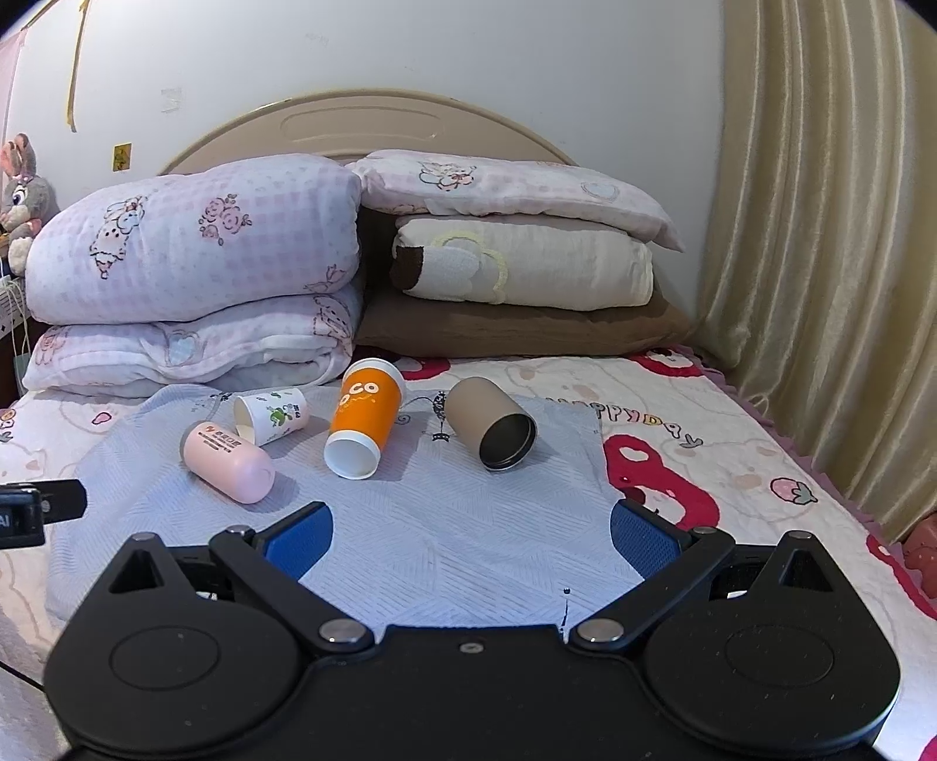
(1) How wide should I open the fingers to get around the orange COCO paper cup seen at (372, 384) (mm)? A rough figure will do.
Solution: approx. 64 millimeters
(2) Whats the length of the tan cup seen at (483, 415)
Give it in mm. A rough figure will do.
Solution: approx. 118 millimeters
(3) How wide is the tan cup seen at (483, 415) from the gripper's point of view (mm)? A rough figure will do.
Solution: approx. 73 millimeters
